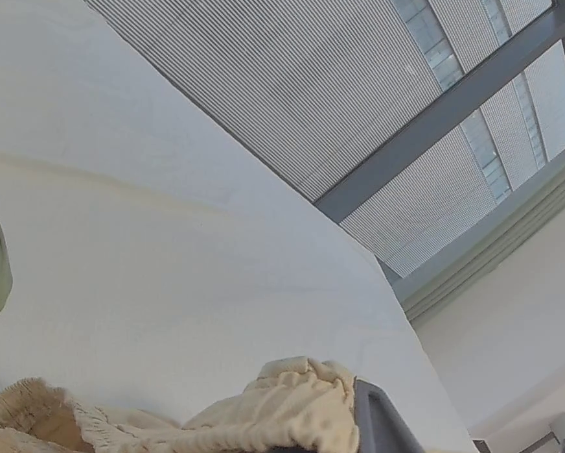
distance from camera to the spot at pixel (80, 26)? A rough figure will do. Reply in plain English.
Around 70 cm.
Distance between the spot at pixel (238, 364) and the spot at pixel (425, 101) please
A rough figure will do. Reply in plain English.
My estimate is 141 cm.
Which is closer to where the photo was taken from, the spot at pixel (322, 232) or the spot at pixel (143, 207)? Reply in plain English.
The spot at pixel (143, 207) is closest.
Is the gap between the camera and the spot at pixel (238, 364) smaller than 20 cm? (yes/no)
no
For this image, determine the depth of the spot at pixel (164, 154). A rough figure will do. Reply in plain English.
Maybe 68 cm.
what depth is the spot at pixel (425, 101) at
A rough figure will do. Reply in plain English.
140 cm from the camera.
